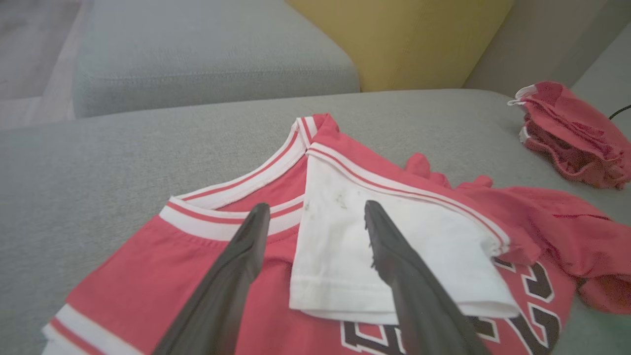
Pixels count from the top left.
Prompt: Please report the distance between the lens and the point at 52,187. Use cm. Number only.
Response: 17.0

Prompt: Tell me the distance from the camera to the point at 100,230. Use cm. Number only.
Response: 15.3

Prompt: Quick one: the point at 81,319 nearer the lens than the yellow backrest at pixel 394,39? (yes/no)
Response: Yes

Prompt: What depth does the camera see the point at 297,190 at (cm)? Number only.
Response: 18.9

Prompt: How far does the camera sit from the point at 172,26 (cm)? Number only.
Response: 44.3

Prompt: How far is the point at 154,49 from where the picture was taken (cm)? Number only.
Response: 39.2

Prompt: Find the distance between the point at 303,100 and the camera. Use cm. Number only.
Response: 32.1

